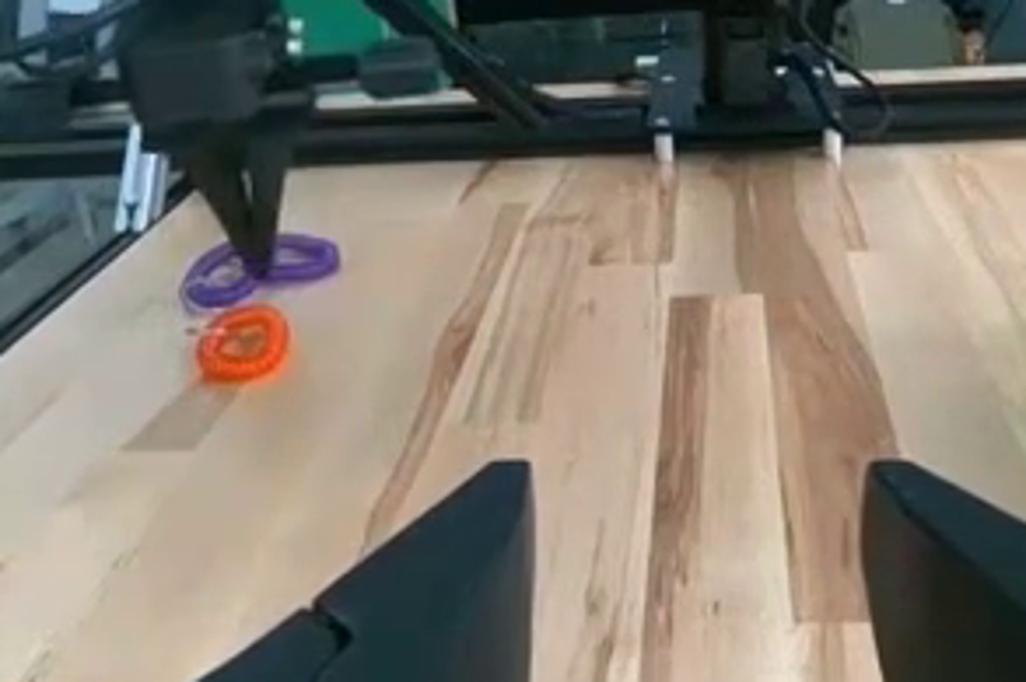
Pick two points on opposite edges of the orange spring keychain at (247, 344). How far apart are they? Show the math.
True span ≈ 4.1 cm
Edge pixels: (197, 344), (288, 344)
Span in the image = 288 − 197 = 91 px
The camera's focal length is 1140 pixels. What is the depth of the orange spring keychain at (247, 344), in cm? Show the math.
Depth = focal length × true span / span in the image = 1140 × 4.1 / 91 = 51.4 cm
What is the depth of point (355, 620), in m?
0.072
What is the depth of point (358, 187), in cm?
72.6
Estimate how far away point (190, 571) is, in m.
0.380
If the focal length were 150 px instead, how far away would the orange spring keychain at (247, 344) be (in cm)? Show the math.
Depth = focal length × true span / span in the image = 150 × 4.1 / 91 = 6.8 cm
